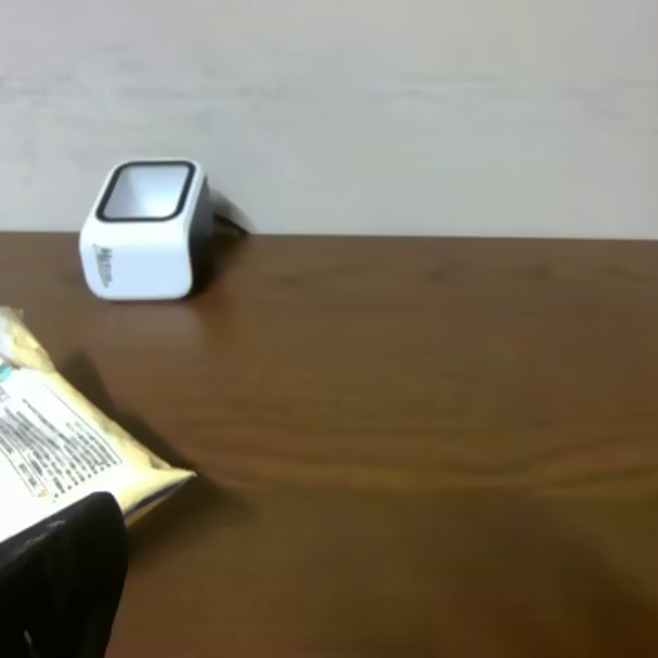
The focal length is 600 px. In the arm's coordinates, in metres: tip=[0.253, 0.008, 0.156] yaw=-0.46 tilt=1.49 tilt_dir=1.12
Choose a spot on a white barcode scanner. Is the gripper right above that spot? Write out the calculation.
White barcode scanner: pixel (147, 236)
Going straight down, the gripper lands: below the image
Error right in the image ≈ -0.218 m
Error up in the image ≈ 0.374 m
Image right, in the arm's axes = (cos(yaw), sin(yaw)) = (cos(-0.46), sin(-0.46)) = (0.896, -0.444)
Image up, in the arm's axes = (-sin(yaw), cos(yaw)) = (0.444, 0.896)
Move = error right · image right + error up · image up = -0.218 · (0.896, -0.444) + 0.374 · (0.444, 0.896) = (-0.029, 0.432) m
New position = tip + move = (0.253, 0.008) + (-0.029, 0.432) = (0.224, 0.440) m
Length of the move = √((-0.029)² + 0.432²) = 0.433 m
Lined up (within 0.02 m)? 0.433 ≥ 0.02, so no
